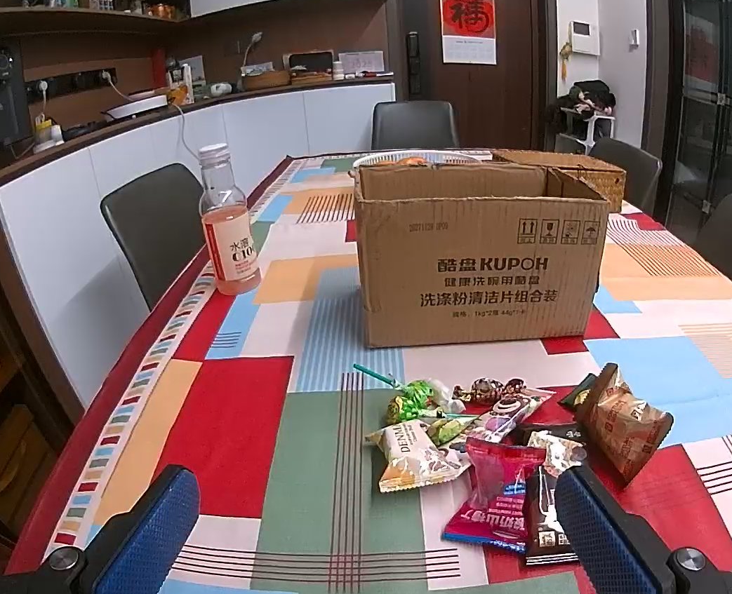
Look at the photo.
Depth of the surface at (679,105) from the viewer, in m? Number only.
1.504

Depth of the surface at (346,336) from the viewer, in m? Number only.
0.448

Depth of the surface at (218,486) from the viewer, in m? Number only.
0.286

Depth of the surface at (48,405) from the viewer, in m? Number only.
0.952

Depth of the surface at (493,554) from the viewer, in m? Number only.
0.224

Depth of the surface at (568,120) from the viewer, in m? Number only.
2.164

